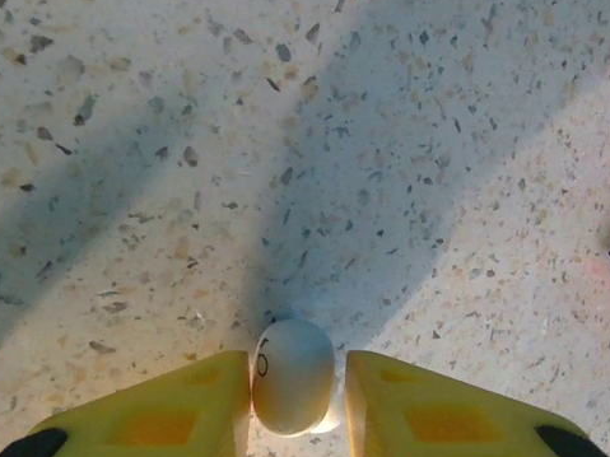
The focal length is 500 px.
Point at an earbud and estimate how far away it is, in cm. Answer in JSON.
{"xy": [290, 377], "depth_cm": 8.7}
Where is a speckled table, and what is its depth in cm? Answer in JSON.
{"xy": [136, 73], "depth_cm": 7.6}
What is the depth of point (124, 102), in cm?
7.6
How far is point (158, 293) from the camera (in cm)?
8.6
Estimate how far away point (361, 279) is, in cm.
10.8
